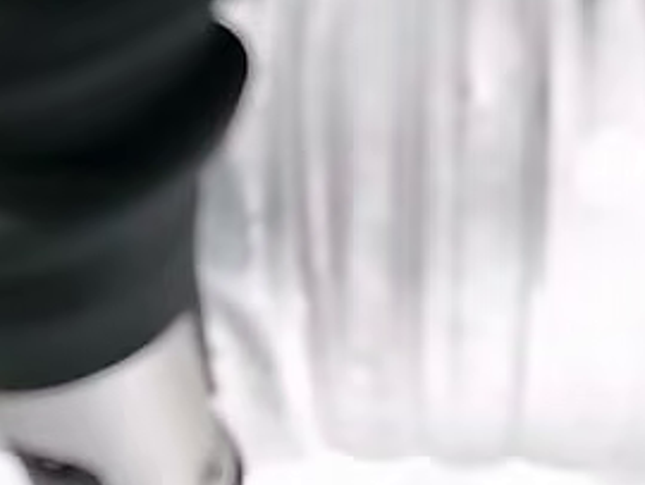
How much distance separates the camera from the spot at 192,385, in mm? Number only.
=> 83
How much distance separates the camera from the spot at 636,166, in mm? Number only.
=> 76
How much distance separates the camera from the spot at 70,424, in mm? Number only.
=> 78
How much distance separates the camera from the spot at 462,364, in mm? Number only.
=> 85
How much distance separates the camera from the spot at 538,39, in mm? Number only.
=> 81
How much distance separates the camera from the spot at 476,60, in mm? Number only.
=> 82
